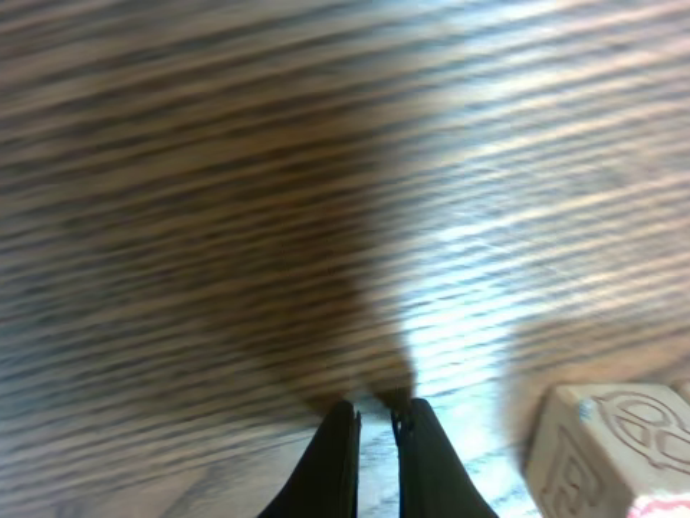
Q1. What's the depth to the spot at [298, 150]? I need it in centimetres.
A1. Maybe 7.8 cm.

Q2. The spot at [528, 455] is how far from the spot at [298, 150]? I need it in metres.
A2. Looks like 0.088 m.

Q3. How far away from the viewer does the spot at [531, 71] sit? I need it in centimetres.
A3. Maybe 7.5 cm.

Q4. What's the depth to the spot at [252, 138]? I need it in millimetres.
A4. It's 77 mm away.

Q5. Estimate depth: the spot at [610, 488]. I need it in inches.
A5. About 3.1 in.

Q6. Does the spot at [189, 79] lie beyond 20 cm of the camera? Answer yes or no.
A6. No

